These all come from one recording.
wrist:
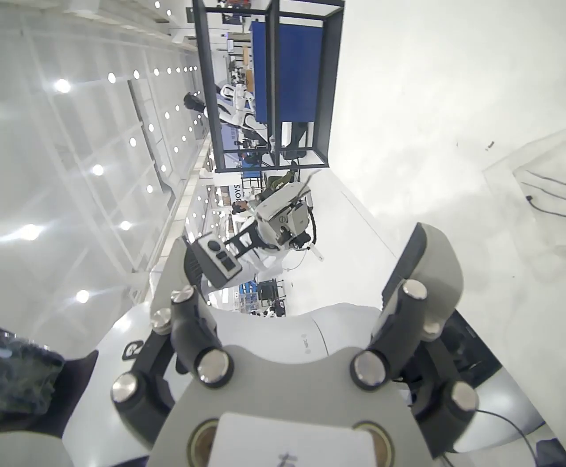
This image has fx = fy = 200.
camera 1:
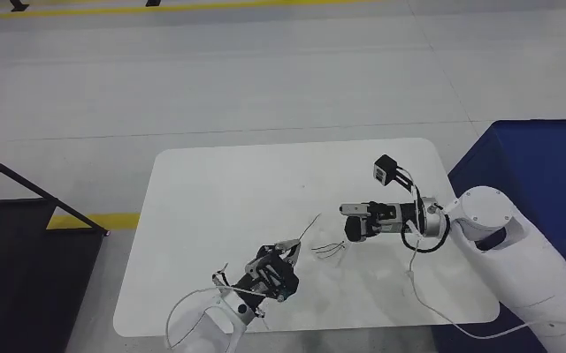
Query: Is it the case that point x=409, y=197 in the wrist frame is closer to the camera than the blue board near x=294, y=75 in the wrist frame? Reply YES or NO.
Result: YES
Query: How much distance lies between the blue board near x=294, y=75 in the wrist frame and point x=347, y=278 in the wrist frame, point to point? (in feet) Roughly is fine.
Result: ~5 feet
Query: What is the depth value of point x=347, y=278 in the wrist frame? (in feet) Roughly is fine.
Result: ~6 feet
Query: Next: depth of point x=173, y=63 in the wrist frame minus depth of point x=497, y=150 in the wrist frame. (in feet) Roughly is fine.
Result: ~15 feet
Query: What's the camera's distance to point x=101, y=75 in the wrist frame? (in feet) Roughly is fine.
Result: ~11 feet
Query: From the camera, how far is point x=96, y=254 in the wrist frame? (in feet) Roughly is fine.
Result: ~10 feet
